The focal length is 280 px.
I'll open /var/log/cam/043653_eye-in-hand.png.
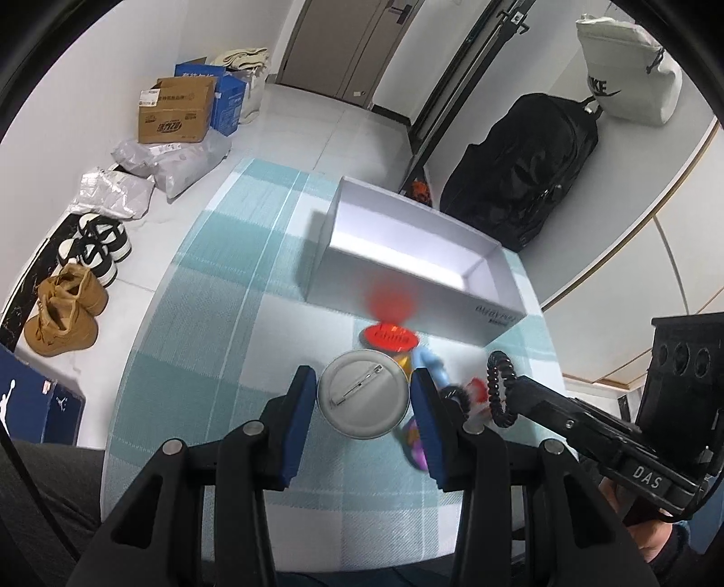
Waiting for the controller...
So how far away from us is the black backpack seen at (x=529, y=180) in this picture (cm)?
42 cm.

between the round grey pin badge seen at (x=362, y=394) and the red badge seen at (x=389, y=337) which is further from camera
The red badge.

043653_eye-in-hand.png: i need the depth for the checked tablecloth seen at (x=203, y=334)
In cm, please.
17 cm.

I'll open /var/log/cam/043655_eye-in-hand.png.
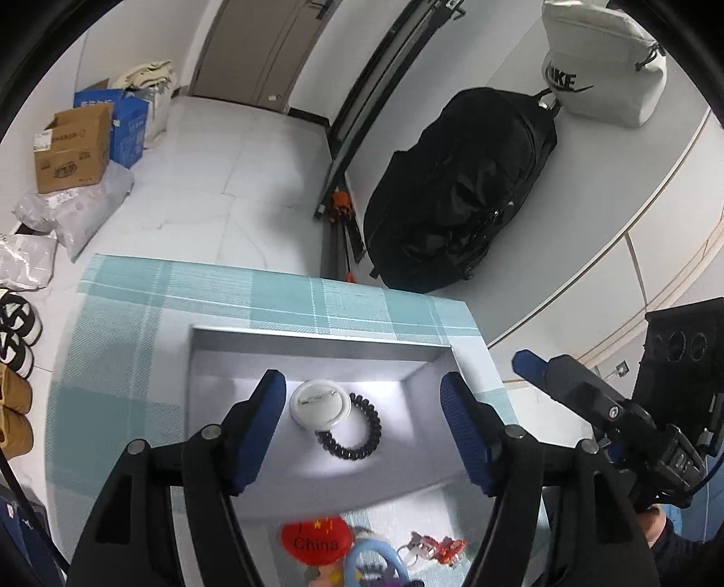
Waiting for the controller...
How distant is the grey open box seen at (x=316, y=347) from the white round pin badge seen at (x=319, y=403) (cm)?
5 cm.

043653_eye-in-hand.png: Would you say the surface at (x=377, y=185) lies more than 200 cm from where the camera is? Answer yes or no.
No.

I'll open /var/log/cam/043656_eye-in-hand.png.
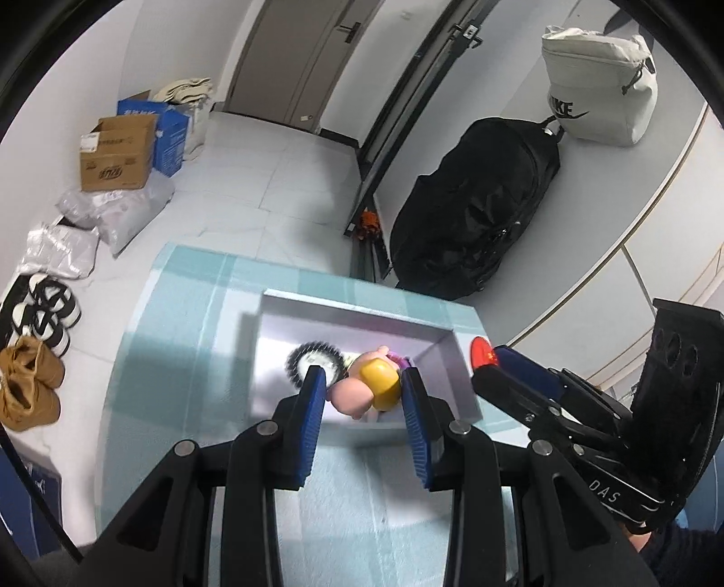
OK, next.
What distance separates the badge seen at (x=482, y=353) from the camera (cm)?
15 cm.

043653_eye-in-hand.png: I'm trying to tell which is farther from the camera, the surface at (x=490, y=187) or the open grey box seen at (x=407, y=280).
The surface at (x=490, y=187).

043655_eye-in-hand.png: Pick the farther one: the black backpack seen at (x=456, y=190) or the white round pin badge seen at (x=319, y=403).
The black backpack.

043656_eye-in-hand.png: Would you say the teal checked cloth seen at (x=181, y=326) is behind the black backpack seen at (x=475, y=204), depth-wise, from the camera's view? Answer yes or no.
No.

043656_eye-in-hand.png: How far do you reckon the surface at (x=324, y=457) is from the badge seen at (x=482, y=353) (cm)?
14 cm.

